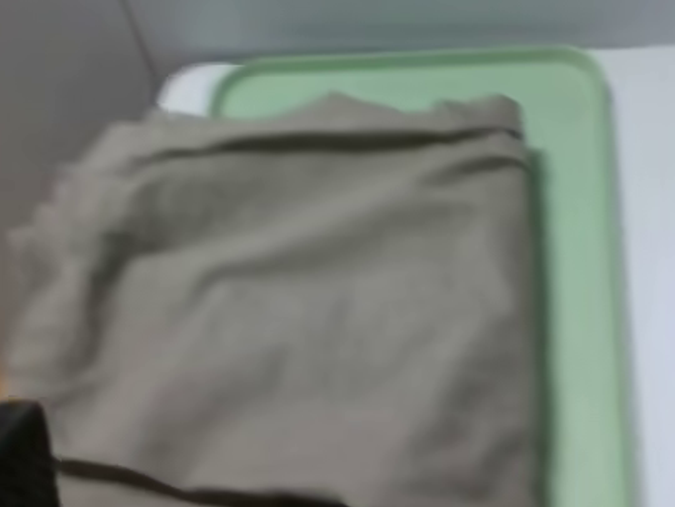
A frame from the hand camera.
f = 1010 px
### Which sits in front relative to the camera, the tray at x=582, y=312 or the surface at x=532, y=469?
Closer: the surface at x=532, y=469

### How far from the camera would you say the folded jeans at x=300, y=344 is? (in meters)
0.461 m, roughly.

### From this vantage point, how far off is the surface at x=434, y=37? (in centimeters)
The surface at x=434, y=37 sits about 68.2 cm away.

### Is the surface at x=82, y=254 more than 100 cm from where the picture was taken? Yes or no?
No

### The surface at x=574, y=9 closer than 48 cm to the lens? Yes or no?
No

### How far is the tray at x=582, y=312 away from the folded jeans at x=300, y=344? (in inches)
approx 6.6 in

